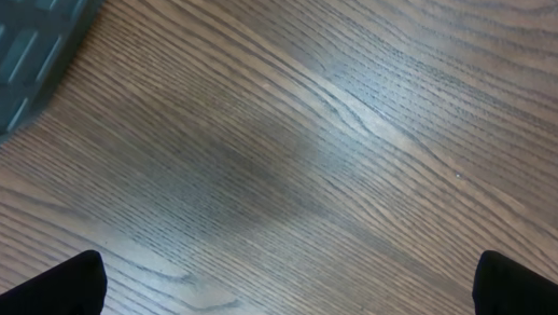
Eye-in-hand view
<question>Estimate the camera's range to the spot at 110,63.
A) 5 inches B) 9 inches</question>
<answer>B</answer>
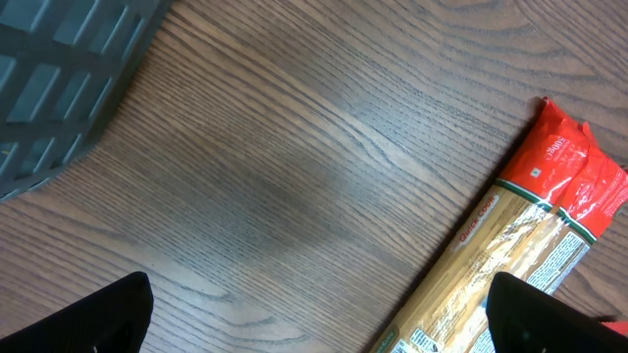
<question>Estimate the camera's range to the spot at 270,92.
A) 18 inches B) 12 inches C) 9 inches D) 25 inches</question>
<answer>C</answer>
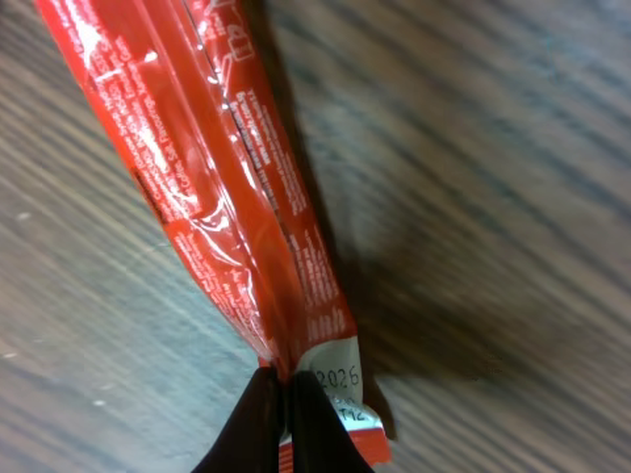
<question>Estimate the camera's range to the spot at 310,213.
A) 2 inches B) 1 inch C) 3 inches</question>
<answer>C</answer>
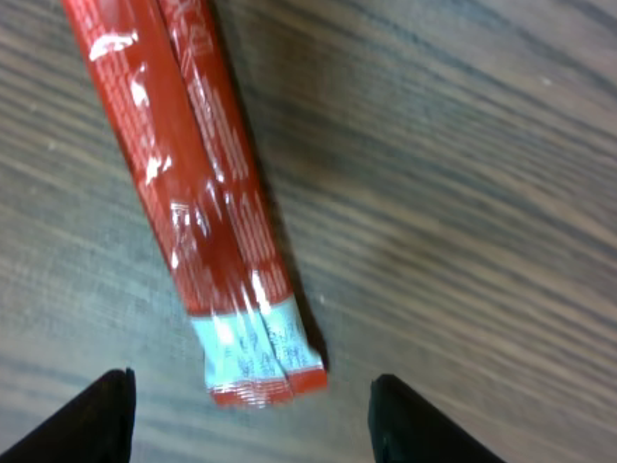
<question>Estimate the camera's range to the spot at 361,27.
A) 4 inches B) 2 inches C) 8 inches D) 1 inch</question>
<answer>A</answer>
